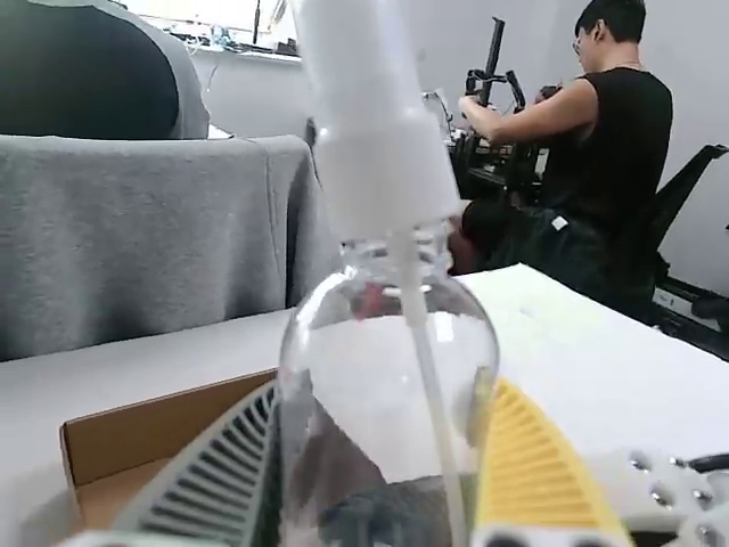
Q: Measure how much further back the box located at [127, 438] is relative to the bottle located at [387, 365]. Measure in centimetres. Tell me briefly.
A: Approximately 27.1 cm.
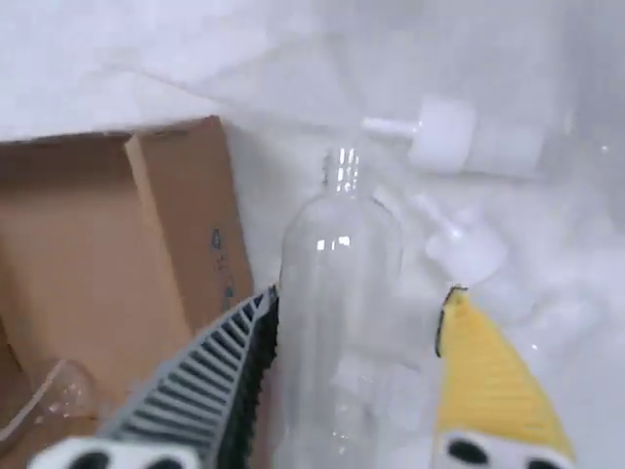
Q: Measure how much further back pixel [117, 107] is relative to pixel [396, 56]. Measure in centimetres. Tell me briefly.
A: Approximately 2.9 cm.
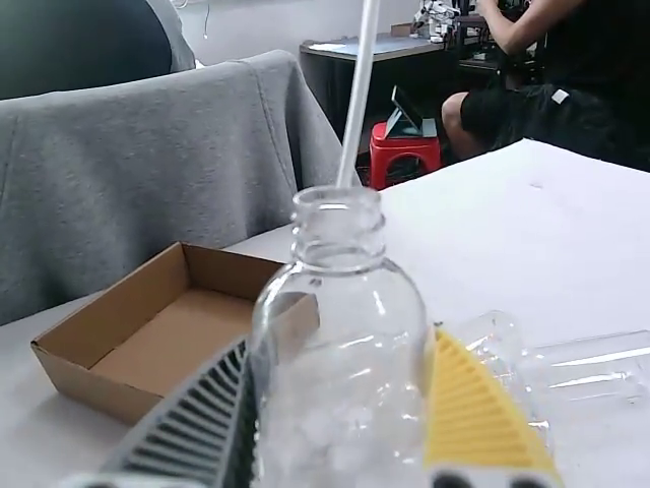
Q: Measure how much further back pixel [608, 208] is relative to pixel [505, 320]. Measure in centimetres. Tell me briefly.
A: Approximately 13.0 cm.
